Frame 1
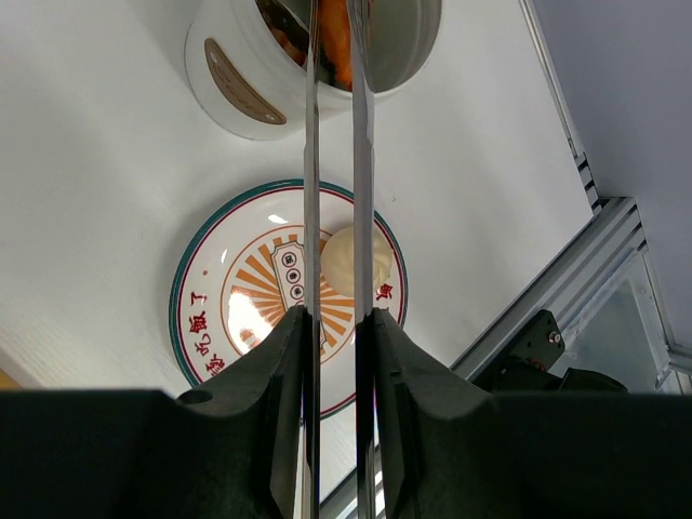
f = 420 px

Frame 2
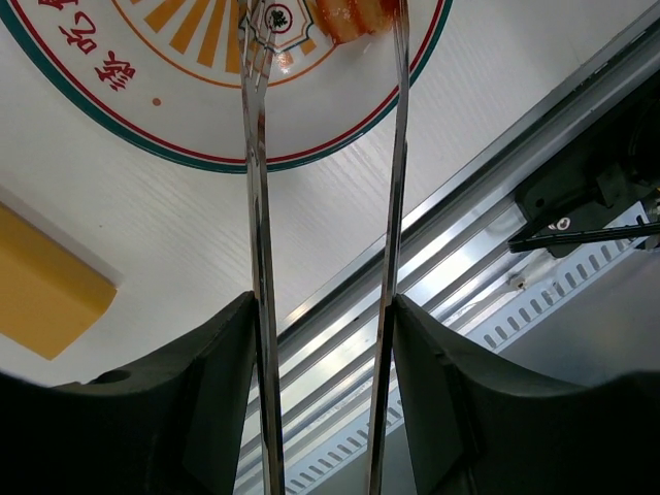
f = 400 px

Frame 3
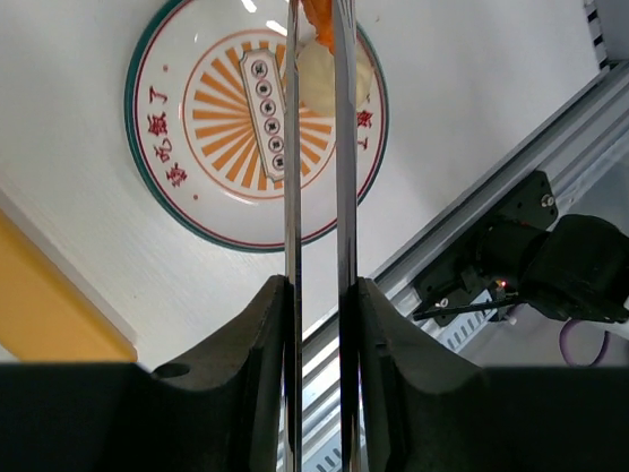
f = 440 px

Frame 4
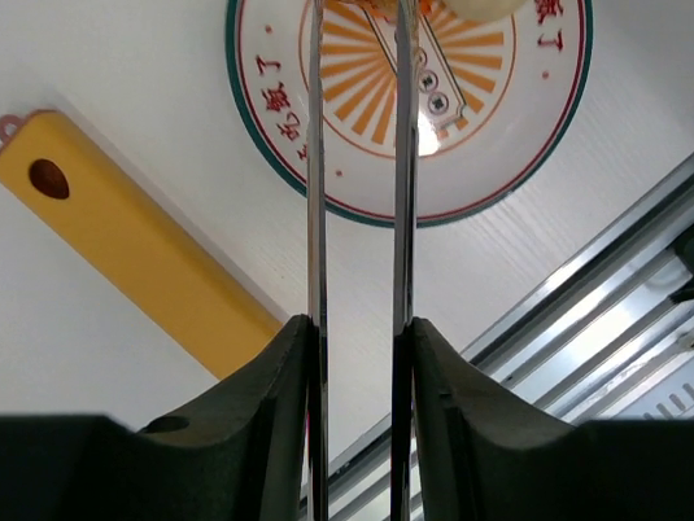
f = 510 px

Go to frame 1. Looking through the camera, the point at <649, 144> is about 502 millimeters away.
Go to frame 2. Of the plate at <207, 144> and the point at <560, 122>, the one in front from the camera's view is the plate at <207, 144>.
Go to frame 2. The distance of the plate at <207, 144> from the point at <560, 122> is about 217 millimeters.
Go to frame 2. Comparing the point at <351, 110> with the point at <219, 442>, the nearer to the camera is the point at <219, 442>.
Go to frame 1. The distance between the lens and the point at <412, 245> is 404 millimeters.
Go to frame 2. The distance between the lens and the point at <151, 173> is 217 millimeters.
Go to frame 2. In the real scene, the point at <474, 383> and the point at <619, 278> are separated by 325 millimeters, point to point.
